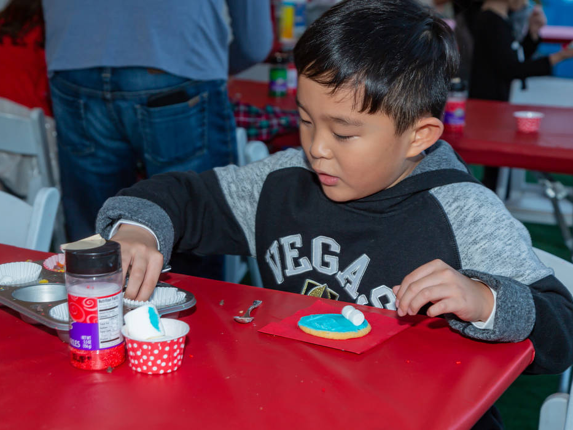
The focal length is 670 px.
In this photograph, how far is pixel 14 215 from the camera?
1.57 meters

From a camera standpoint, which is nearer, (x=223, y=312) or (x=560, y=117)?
(x=223, y=312)

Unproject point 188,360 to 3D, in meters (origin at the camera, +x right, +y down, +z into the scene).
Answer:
(-0.13, 0.19, 0.86)

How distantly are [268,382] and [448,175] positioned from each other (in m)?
0.62

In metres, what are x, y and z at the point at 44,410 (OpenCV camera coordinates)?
(-0.26, 0.21, 0.72)

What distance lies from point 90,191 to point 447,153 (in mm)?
1161

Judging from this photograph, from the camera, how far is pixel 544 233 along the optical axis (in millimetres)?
4093

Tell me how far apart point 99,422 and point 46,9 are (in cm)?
160

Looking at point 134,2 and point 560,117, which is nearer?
point 134,2

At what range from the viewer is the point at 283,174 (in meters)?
1.45

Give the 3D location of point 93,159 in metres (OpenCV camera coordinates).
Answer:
(-0.58, -0.17, 2.00)

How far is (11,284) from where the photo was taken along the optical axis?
40.6 inches

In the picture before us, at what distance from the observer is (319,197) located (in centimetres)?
138

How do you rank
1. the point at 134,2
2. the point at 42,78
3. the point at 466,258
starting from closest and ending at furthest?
1. the point at 466,258
2. the point at 134,2
3. the point at 42,78

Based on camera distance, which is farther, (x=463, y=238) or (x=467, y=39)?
(x=467, y=39)

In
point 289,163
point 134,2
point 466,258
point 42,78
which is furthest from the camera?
point 42,78

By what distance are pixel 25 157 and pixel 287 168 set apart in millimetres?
1542

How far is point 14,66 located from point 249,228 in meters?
1.66

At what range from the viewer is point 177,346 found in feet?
2.68

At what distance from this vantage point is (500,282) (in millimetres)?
983

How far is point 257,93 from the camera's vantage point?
11.1 feet

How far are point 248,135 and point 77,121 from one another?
862 millimetres

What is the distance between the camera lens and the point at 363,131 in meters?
1.17
